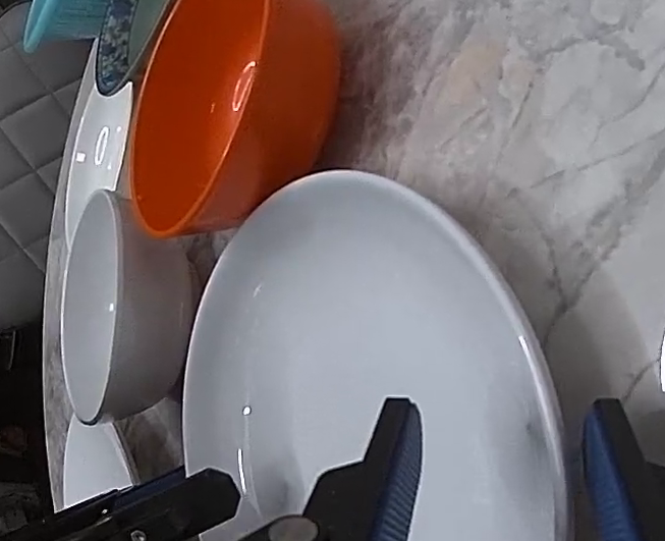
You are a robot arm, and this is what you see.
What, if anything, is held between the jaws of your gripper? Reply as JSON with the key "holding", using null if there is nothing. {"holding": null}
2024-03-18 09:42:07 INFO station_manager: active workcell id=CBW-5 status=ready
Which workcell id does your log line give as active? The active workcell id is CBW-5.
How far away does the point at [268, 208] sit from the point where this was shot? Approx. 201 mm
How far into the scene is the point at [443, 524], counting from the camera? Approx. 157 mm
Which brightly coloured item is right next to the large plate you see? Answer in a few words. An orange bowl
Find the distance between the point at [268, 134] and the camera. Approx. 183 mm
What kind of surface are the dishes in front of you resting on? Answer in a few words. A marble-patterned tabletop
please estimate depth for the white plate at pixel [350, 325] Approx. 194 mm
